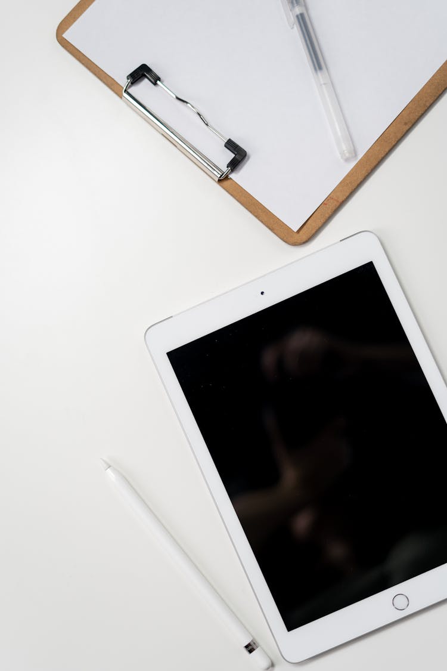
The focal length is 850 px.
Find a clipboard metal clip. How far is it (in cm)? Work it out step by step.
Position in the image: (175, 134)
Edge pixels: (127, 78), (231, 172)
Apparent span = sqrt((231 - 127)^2 + (172 - 78)^2) = 140 px
Physical span: about 9.8 cm
Depth = focal length * physical span / apparent span = 850 * 9.8 / 140 = 59.5 cm
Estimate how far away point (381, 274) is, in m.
0.593
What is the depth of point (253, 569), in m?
0.596
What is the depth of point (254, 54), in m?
0.599
